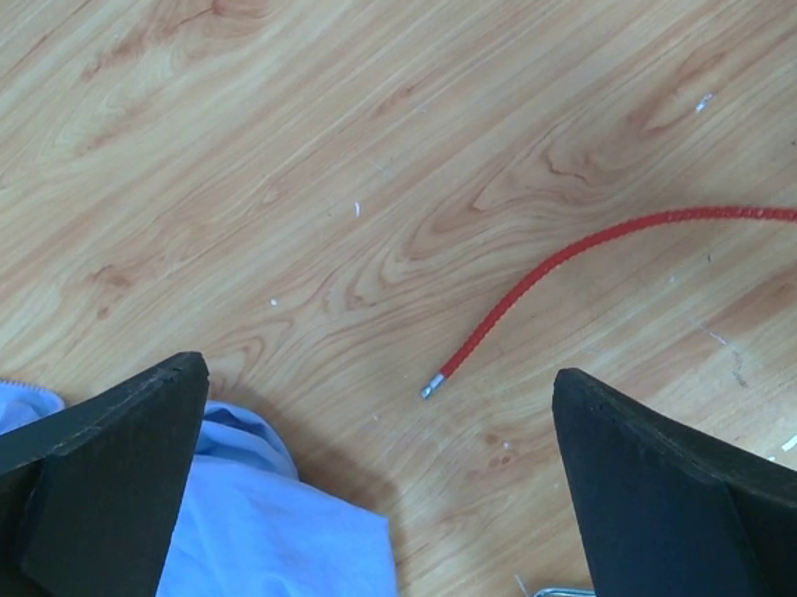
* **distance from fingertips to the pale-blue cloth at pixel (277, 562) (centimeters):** 12.7
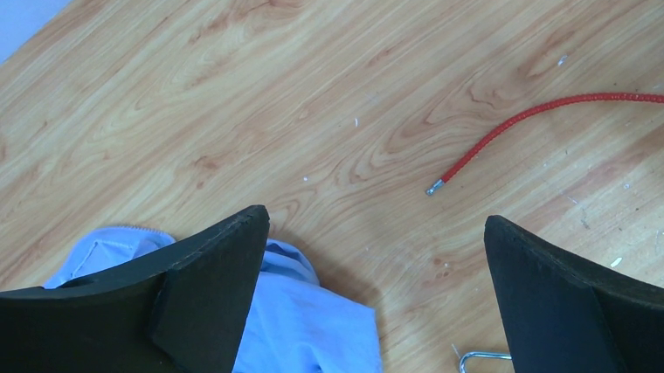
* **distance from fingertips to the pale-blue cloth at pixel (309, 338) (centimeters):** 13.5
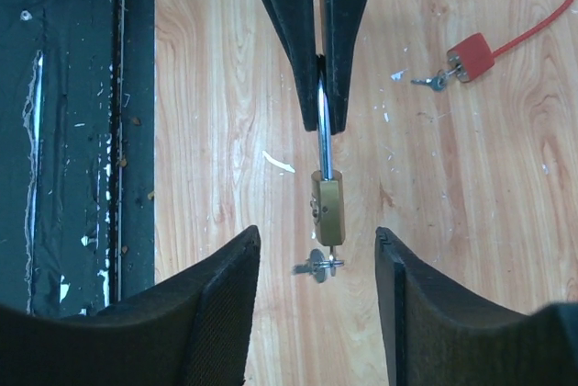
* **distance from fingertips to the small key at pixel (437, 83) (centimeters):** 26.7
